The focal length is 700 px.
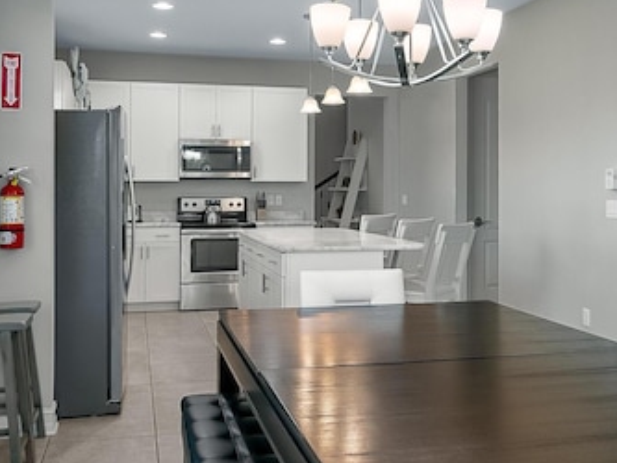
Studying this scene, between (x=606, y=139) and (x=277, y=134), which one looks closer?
(x=606, y=139)

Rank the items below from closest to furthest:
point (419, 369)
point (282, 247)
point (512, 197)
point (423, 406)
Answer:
point (423, 406) < point (419, 369) < point (282, 247) < point (512, 197)

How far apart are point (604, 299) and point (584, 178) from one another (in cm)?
80

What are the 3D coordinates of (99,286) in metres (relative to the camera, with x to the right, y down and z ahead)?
(-1.08, 0.28, 3.67)

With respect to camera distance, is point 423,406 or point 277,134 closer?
point 423,406

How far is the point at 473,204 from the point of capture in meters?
6.98

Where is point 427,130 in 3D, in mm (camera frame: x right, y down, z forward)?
(1268, -1083, 7431)

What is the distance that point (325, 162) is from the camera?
1040cm

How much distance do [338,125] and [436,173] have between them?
3501 mm

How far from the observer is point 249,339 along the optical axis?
2.19m

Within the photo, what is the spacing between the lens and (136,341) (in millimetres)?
5545

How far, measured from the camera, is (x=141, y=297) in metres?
6.89

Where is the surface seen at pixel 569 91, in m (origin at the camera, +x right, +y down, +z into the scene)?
(1.80, -0.96, 4.75)

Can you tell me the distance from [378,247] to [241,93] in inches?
138

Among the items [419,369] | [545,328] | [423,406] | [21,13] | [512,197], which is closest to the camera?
[423,406]

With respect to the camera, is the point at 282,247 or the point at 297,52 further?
the point at 297,52

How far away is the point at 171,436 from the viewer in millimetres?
3449

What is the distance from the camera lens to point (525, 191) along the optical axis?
5.34 m

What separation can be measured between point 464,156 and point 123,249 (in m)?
3.94

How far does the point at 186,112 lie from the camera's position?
23.5 feet

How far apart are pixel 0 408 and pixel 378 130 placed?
6.32 metres

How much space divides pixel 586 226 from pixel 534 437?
3627mm

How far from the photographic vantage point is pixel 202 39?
21.6 feet
